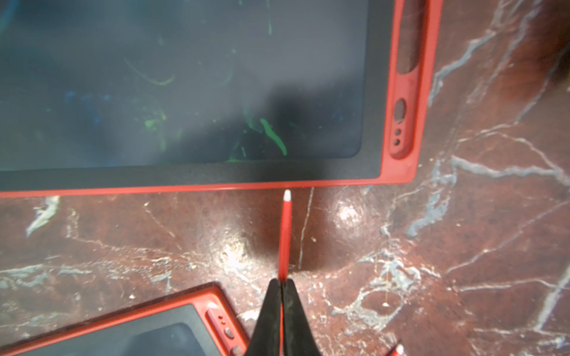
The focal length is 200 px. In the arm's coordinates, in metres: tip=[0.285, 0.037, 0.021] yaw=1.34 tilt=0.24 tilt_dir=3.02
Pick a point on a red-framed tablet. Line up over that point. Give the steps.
Red-framed tablet: pixel (258, 101)
Spot straight below the gripper: (281, 273)
Offset right in the image: about -0.009 m
Offset up in the image: about 0.079 m
Image right, in the arm's axes = (cos(yaw), sin(yaw)) = (cos(1.34), sin(1.34)) = (0.229, 0.973)
Image up, in the arm's axes = (-sin(yaw), cos(yaw)) = (-0.973, 0.229)
Move = offset right * image right + offset up * image up = -0.009 * (0.229, 0.973) + 0.079 * (-0.973, 0.229) = (-0.079, 0.009) m
Goal = tip + move = (0.285, 0.037) + (-0.079, 0.009) = (0.206, 0.046) m
Distance to move = sqrt((-0.079)^2 + 0.009^2) = 0.080 m
Already lined up (within 0.02 m)? 0.080 >= 0.02, so no
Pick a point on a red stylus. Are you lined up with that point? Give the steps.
Red stylus: pixel (286, 214)
Spot straight below the gripper: (281, 273)
Offset right in the image: about 0.002 m
Offset up in the image: about 0.032 m
Image right, in the arm's axes = (cos(yaw), sin(yaw)) = (cos(1.34), sin(1.34)) = (0.229, 0.973)
Image up, in the arm's axes = (-sin(yaw), cos(yaw)) = (-0.973, 0.229)
Move = offset right * image right + offset up * image up = 0.002 * (0.229, 0.973) + 0.032 * (-0.973, 0.229) = (-0.031, 0.009) m
Goal = tip + move = (0.285, 0.037) + (-0.031, 0.009) = (0.254, 0.046) m
Distance to move = sqrt((-0.031)^2 + 0.009^2) = 0.032 m
Lined up (within 0.02 m)? 0.032 >= 0.02, so no
